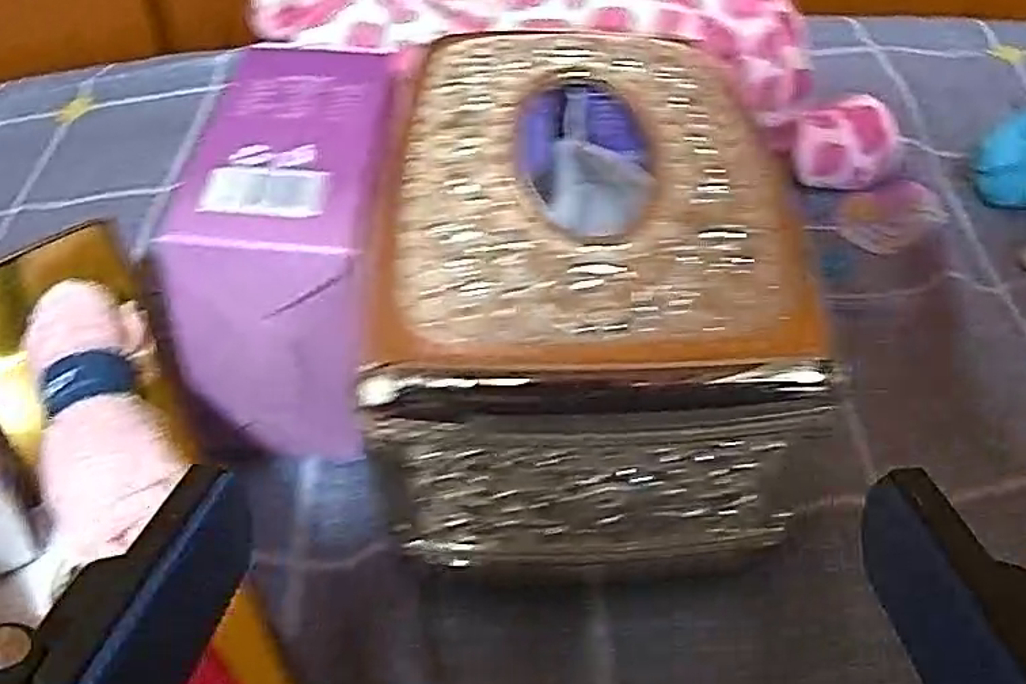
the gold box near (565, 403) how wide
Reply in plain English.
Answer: To grasp the gold box near (565, 403), the gripper must open about 10.9 cm.
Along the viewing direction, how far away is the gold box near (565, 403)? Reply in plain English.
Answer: From the lens, the gold box near (565, 403) is about 17.9 cm away.
